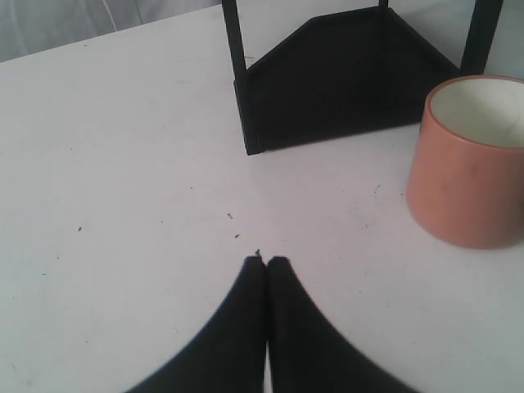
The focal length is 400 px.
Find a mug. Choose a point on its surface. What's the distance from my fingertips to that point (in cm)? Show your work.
Where the fingertips would meet: at (266, 285), depth ≈ 12.0 cm
Mug: at (469, 164), depth ≈ 23.0 cm
Ahead = object depth - fingertip depth = 23.0 - 12.0 = 11.0 cm
Right of the fingertips ≈ 11.7 cm
Down from the fingertips ≈ -4.0 cm
Total distance = √(ahead² + right² + down²) = √(11.0² + 11.7² + (-4.0)²) = 16.5 cm
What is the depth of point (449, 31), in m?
0.538
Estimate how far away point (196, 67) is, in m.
0.544
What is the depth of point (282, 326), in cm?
8.0
